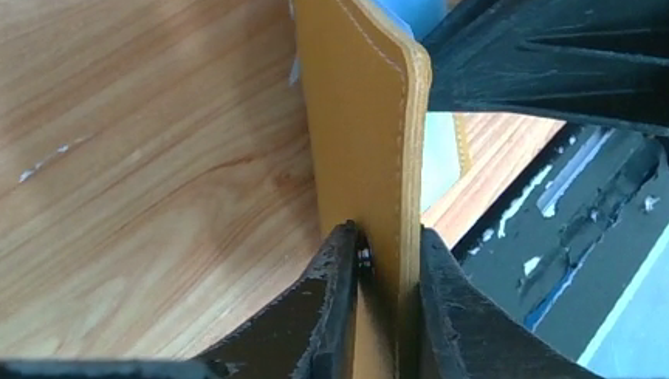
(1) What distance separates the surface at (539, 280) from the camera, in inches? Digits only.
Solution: 12.2
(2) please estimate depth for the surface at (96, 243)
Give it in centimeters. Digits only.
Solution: 16.7
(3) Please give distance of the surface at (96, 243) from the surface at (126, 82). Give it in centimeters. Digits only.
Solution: 3.9
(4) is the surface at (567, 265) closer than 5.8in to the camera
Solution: No.
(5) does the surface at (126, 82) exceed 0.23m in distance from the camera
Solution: No.
